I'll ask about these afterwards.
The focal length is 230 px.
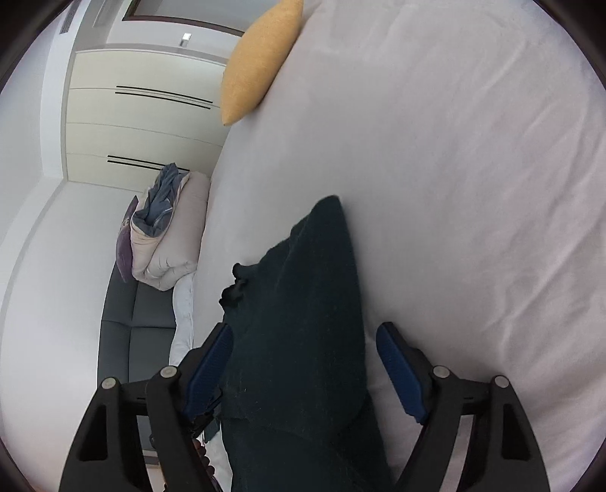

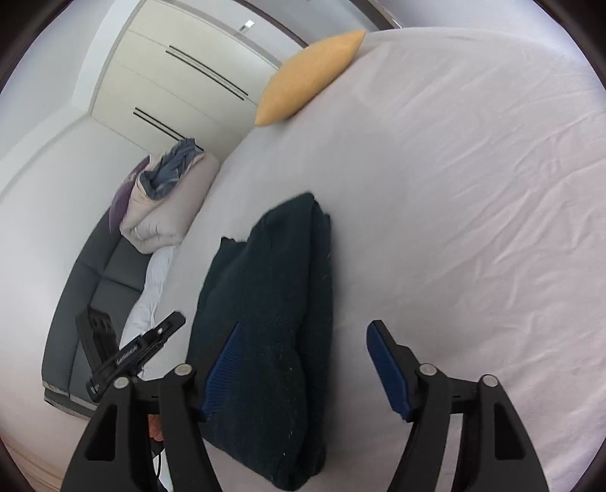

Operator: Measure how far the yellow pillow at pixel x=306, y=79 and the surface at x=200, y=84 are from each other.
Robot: about 1811 millimeters
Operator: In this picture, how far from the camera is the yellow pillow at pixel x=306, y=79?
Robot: about 481 millimeters
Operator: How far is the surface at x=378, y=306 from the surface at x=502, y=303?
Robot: about 84 millimeters
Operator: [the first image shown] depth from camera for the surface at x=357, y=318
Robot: about 115 millimeters
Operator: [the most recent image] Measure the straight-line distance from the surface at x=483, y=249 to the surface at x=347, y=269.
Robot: about 109 millimeters
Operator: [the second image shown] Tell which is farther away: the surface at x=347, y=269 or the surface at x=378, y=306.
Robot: the surface at x=347, y=269
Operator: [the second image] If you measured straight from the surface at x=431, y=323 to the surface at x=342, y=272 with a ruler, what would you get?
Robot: about 90 millimeters
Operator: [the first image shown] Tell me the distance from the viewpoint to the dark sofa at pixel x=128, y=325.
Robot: about 1207 millimeters
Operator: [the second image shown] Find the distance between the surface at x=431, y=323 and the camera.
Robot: about 118 millimeters
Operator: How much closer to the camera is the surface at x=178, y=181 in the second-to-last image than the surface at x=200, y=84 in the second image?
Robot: 314 millimeters
